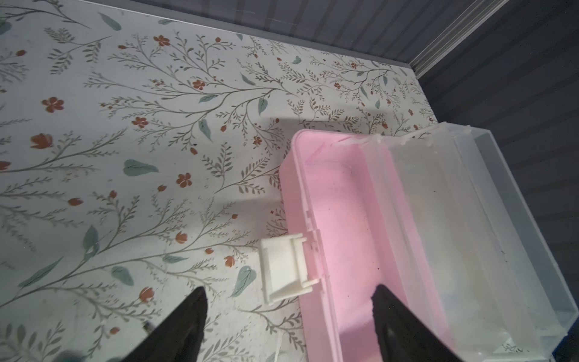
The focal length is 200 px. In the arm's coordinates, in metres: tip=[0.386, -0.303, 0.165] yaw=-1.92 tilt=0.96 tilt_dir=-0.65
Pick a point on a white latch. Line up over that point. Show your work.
White latch: pixel (284, 269)
Where the gripper would land: (233, 289)
Offset right in the image ~ 0.032 m
Offset up in the image ~ 0.016 m
Image right, in the arm's axes = (cos(yaw), sin(yaw)) = (cos(-1.92), sin(-1.92)) = (-0.342, -0.940)
Image up, in the arm's axes = (-sin(yaw), cos(yaw)) = (0.940, -0.342)
Move = offset right * image right + offset up * image up = 0.032 * (-0.342, -0.940) + 0.016 * (0.940, -0.342) = (0.004, -0.036) m
New position = tip + move = (0.386, -0.303) + (0.004, -0.036) = (0.390, -0.339) m
Length of the move = sqrt(0.004**2 + (-0.036)**2) = 0.036 m
Lined up to begin with (within 0.02 m)? 0.036 >= 0.02, so no
